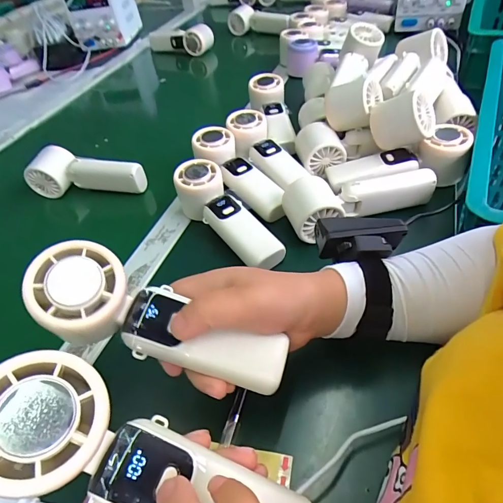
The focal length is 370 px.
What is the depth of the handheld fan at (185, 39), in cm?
93.4
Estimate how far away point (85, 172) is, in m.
0.50
